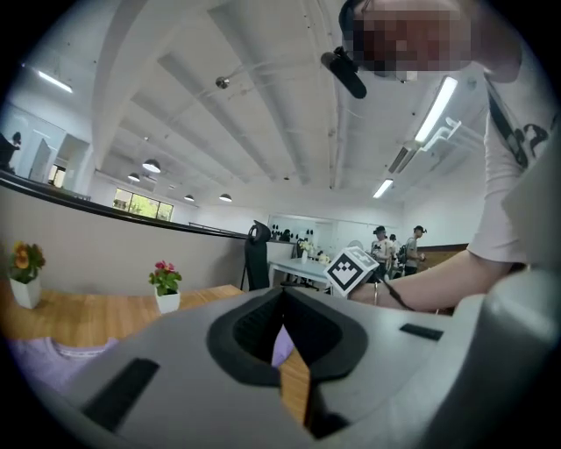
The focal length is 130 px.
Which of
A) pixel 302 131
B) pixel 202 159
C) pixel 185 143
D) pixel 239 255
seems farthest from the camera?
pixel 202 159

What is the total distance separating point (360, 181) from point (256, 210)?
4.262 m

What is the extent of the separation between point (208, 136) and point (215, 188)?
296.2 cm

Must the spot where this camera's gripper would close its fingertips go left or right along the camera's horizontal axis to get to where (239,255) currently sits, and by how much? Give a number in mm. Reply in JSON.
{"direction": "left", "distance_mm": 361}

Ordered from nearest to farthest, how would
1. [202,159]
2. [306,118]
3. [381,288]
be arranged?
1. [381,288]
2. [306,118]
3. [202,159]

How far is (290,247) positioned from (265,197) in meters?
3.636

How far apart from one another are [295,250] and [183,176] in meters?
5.845

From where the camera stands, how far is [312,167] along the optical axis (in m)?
4.190

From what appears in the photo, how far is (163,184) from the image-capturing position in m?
4.308

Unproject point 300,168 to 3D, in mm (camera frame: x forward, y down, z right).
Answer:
(4350, -1885, 634)

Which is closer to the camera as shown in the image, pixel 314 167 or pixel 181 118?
pixel 181 118

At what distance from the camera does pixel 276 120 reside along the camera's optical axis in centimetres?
243.0

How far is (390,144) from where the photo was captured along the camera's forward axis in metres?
2.210

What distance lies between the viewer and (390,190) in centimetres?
374.4

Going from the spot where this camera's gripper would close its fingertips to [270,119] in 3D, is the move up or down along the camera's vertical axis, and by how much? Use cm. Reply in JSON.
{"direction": "up", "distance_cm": 242.6}

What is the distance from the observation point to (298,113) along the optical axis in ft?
7.607

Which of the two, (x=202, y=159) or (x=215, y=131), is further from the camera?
(x=202, y=159)

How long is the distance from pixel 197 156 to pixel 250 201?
280.2 cm

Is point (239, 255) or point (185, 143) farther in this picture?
point (185, 143)

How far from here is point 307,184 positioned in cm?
535.6

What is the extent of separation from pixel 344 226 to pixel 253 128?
446.0 centimetres

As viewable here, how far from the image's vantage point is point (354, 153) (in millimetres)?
2991

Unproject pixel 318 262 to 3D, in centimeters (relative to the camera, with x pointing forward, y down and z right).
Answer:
(211.2, 66.7, 61.5)

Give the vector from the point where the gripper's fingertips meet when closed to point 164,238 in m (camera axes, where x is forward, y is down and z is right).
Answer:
(0.369, 0.015, -0.542)

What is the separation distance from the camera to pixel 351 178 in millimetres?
4124

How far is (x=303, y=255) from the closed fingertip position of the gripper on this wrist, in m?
1.827

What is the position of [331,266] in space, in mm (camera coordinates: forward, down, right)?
(241, 85, 97)
